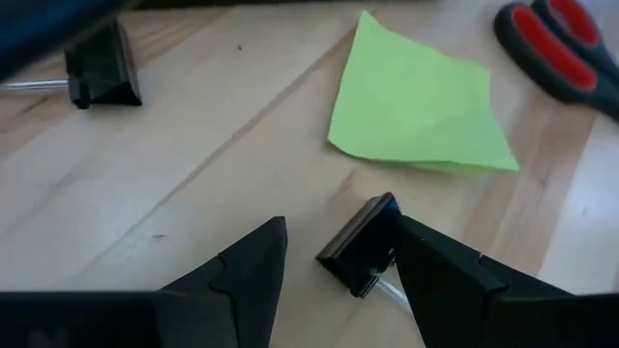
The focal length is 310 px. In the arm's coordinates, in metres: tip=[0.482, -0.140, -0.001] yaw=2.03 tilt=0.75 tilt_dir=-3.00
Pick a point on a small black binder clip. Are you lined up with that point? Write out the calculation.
Small black binder clip: pixel (360, 246)
Spot straight below the gripper: (340, 231)
Offset right in the image ≈ 0.005 m
Offset up in the image ≈ -0.006 m
Image right, in the arm's axes = (cos(yaw), sin(yaw)) = (cos(2.03), sin(2.03)) = (-0.443, 0.896)
Image up, in the arm's axes = (-sin(yaw), cos(yaw)) = (-0.896, -0.443)
Move = offset right * image right + offset up * image up = 0.005 * (-0.443, 0.896) + (-0.006) * (-0.896, -0.443) = (0.003, 0.007) m
Goal = tip + move = (0.482, -0.140) + (0.003, 0.007) = (0.485, -0.133) m
Length of the move = sqrt(0.003^2 + 0.007^2) = 0.008 m
Lined up (within 0.02 m)? 0.008 < 0.02, so yes
